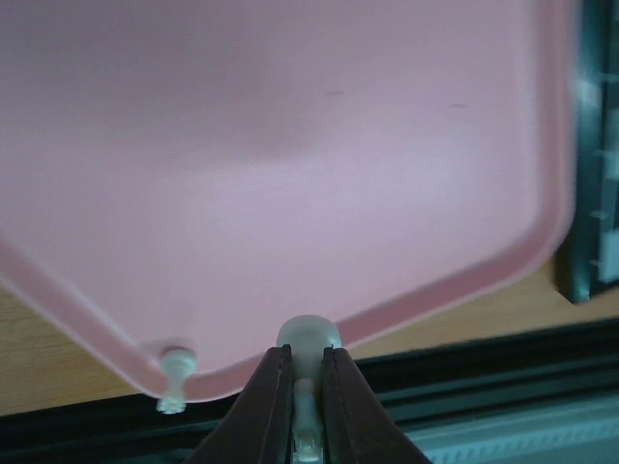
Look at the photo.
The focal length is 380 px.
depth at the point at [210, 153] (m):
0.139
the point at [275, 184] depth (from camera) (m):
0.150
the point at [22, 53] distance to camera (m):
0.113
